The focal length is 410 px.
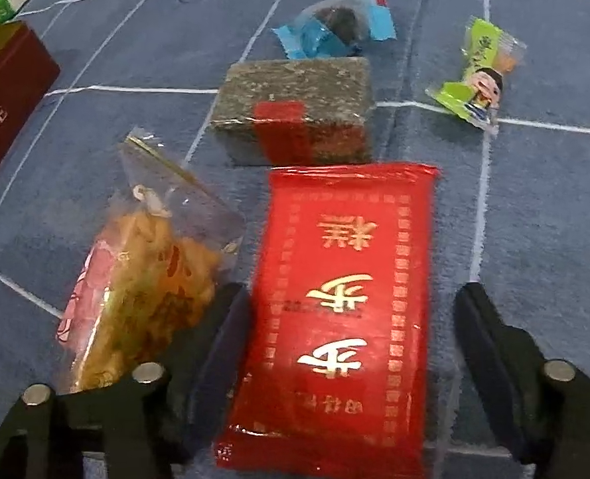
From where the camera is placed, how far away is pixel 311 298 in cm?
11.9

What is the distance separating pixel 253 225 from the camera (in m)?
0.15

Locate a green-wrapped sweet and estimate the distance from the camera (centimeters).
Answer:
(479, 73), 13.7 centimeters

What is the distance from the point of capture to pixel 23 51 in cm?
21.3

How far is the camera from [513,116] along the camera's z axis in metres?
0.14

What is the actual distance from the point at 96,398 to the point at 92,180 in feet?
0.46

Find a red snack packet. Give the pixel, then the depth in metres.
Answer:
[346,306], 0.115 metres

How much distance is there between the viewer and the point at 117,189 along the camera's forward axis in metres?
0.18

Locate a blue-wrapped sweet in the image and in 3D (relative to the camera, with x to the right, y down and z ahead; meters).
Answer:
(340, 24), at (0.018, -0.095, 0.163)

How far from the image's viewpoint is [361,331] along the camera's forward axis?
110 mm

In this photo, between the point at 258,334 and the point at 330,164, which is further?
the point at 330,164

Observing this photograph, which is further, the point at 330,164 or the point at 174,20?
the point at 174,20

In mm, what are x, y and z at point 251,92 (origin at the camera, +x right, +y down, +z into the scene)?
(-17, -54, 145)

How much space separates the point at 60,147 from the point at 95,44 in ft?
0.33

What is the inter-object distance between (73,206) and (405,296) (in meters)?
0.16

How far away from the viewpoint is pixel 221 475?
0.377 ft

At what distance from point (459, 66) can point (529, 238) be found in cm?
8.8

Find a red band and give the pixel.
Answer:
(283, 135)

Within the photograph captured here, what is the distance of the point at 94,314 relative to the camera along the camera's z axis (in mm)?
103

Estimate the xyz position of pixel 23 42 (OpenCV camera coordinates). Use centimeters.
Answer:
(-19.2, -12.3, 21.0)

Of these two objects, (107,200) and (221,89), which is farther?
(107,200)
